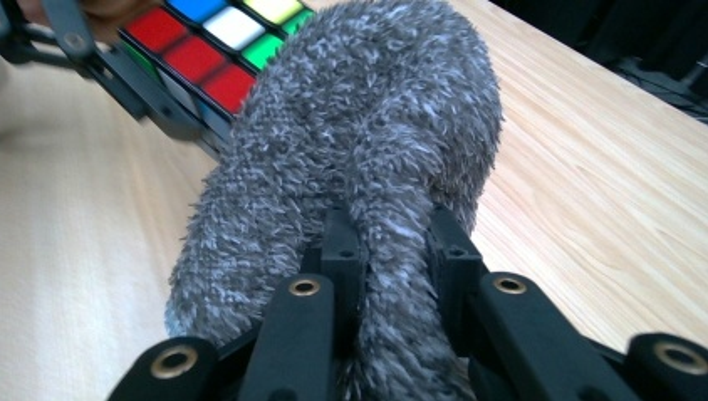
depth reading for point 156,113 ... 131 mm
farther from viewpoint point 64,49 vs the sock at 368,141 ... point 64,49
point 574,37 range from camera ... 1345 mm
point 106,34 distance from viewpoint ... 182 mm
